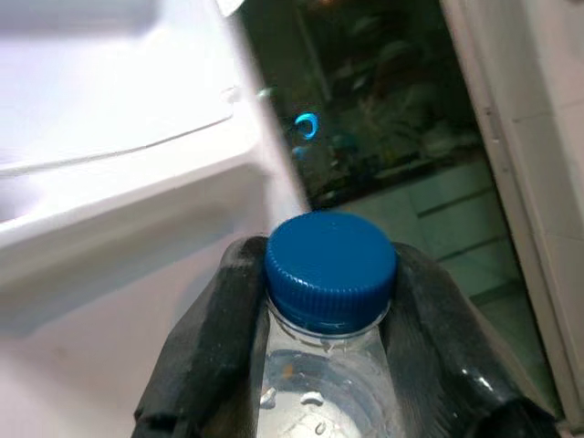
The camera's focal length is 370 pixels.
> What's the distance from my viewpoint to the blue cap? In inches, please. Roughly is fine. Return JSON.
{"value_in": 3}
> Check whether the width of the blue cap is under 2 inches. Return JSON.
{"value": true}
